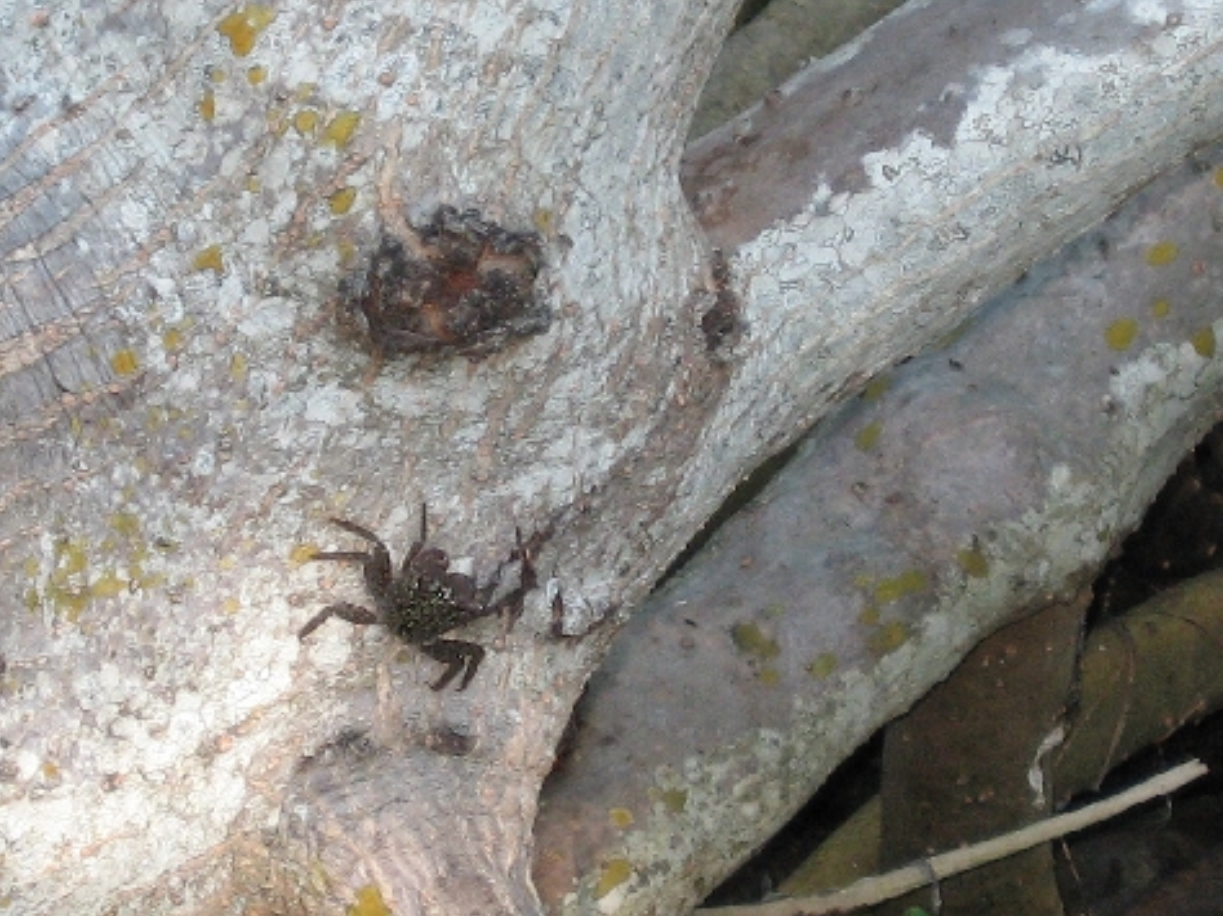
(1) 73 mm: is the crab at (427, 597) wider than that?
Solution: No
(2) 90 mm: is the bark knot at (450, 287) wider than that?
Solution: No
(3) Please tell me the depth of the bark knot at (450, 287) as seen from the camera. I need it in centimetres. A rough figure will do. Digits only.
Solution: 59
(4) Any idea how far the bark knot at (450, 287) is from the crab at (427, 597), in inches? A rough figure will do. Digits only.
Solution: 3
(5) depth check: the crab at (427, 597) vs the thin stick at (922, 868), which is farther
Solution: thin stick
